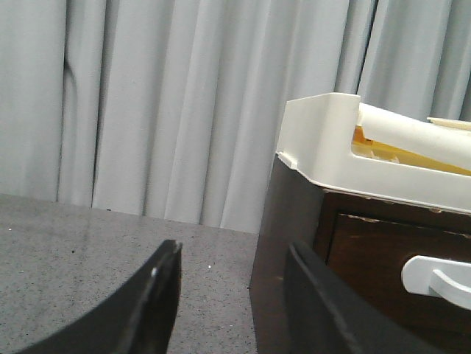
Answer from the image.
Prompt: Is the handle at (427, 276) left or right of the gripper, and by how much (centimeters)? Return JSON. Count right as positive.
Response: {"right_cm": 14.4}

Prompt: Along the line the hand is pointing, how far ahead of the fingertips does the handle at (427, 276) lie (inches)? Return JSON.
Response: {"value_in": 4.9}

